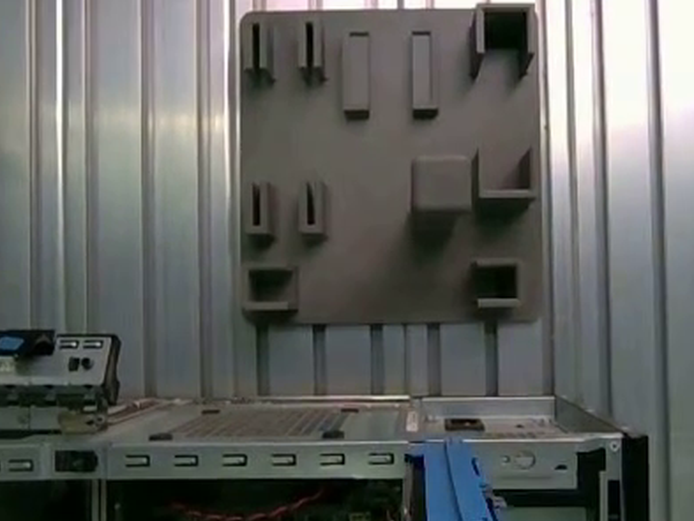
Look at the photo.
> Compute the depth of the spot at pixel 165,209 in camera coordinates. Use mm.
507 mm
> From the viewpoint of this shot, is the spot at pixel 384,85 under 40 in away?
Yes
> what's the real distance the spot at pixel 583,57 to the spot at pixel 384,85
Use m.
0.144 m
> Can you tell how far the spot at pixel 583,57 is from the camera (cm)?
49.0 cm
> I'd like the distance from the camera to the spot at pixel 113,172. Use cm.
51.2 cm
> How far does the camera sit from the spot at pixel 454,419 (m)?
0.452 m
